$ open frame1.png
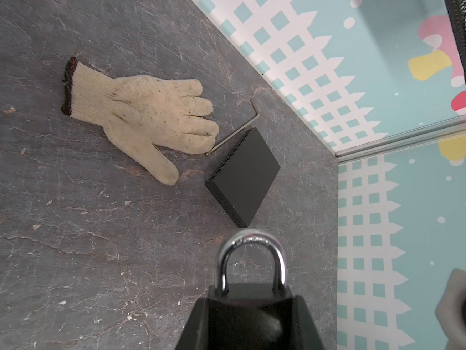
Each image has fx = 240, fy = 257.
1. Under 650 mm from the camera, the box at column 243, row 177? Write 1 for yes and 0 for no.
1
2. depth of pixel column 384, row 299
577 mm
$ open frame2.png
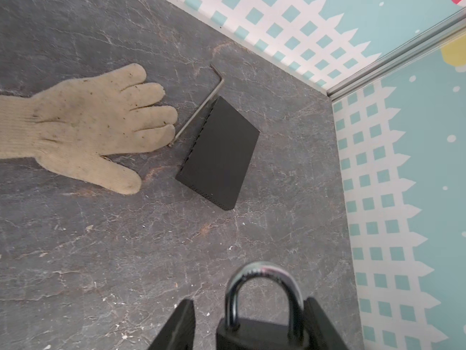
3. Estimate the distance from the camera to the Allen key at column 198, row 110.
413 mm
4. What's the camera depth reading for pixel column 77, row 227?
286 mm
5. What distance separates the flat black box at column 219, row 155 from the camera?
392 mm
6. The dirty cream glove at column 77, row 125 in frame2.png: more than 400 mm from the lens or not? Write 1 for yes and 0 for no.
0
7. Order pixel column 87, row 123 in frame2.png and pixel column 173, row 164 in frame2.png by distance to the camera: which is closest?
Pixel column 87, row 123 in frame2.png
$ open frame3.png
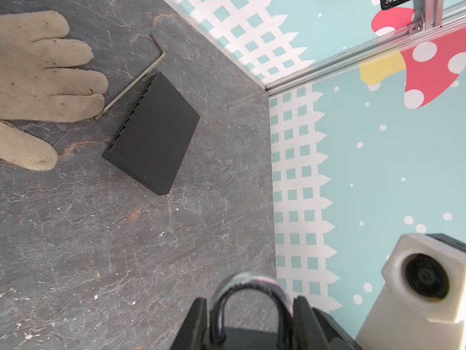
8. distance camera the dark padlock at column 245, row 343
82 mm
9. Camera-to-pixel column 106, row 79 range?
340 mm
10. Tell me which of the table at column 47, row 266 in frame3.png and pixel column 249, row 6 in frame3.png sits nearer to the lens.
The table at column 47, row 266 in frame3.png
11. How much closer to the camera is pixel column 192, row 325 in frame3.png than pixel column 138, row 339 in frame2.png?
215 mm
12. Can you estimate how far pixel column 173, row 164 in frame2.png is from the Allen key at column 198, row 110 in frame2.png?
103 mm
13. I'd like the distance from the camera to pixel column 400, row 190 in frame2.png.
566 mm
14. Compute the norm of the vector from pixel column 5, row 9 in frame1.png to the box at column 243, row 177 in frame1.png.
347 mm
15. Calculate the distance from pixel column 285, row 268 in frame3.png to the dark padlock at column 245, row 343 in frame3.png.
653 mm
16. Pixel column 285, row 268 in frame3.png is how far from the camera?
686 mm
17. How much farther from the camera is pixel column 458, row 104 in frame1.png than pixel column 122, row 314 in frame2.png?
278 mm
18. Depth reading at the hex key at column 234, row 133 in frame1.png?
460 mm
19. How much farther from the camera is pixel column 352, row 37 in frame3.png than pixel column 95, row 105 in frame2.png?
285 mm
